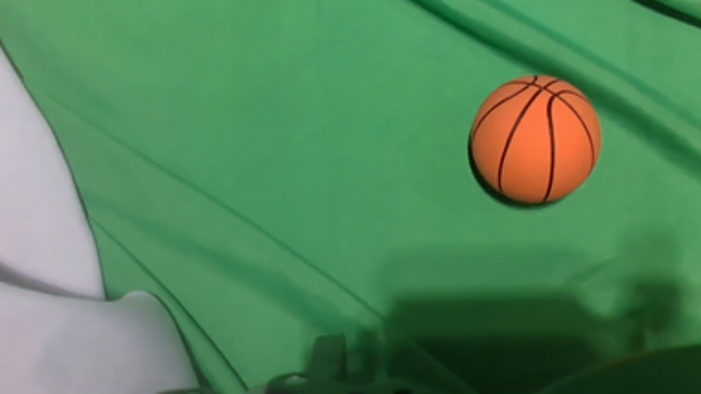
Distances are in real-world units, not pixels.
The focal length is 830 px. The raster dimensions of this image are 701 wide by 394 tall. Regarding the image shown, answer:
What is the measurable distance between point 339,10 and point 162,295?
17.1cm

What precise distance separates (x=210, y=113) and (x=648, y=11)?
0.748 feet

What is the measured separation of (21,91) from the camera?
422 mm

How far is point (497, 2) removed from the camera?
0.41 metres

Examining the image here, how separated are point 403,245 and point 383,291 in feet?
0.08

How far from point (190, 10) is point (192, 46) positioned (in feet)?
0.06

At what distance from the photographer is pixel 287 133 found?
42.5 cm

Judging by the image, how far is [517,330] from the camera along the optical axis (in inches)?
16.70

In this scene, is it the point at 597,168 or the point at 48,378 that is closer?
the point at 48,378

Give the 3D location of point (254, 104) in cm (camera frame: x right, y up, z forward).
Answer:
(-4.9, 4.8, 42.5)

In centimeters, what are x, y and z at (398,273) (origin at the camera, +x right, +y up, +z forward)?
(2.4, -3.9, 42.5)

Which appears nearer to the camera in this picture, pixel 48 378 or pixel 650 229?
pixel 48 378

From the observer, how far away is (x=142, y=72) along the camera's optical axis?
42.7 centimetres

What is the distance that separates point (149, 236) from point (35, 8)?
0.427 ft

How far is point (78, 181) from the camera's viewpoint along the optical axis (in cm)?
43.2

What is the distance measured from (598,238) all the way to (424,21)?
0.14 metres

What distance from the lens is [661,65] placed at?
412mm

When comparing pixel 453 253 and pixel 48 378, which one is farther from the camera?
pixel 453 253

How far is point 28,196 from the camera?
42.1cm

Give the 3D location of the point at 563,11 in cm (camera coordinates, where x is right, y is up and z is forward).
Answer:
(10.8, 9.4, 41.4)

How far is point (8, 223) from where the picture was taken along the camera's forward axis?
419mm
